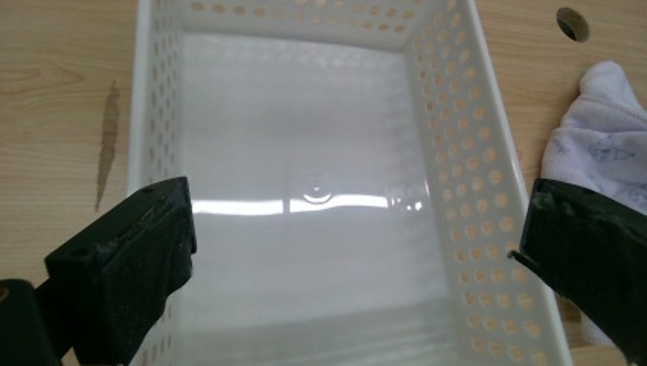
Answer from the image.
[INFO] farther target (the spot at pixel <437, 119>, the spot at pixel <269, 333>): the spot at pixel <437, 119>
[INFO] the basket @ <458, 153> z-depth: 23.9cm
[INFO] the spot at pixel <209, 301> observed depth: 20.7cm
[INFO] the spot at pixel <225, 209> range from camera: 22.6cm
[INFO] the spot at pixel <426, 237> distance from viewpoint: 25.9cm
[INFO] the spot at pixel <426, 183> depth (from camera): 27.2cm
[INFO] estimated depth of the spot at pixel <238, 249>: 22.1cm
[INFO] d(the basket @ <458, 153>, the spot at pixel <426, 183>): 4.1cm
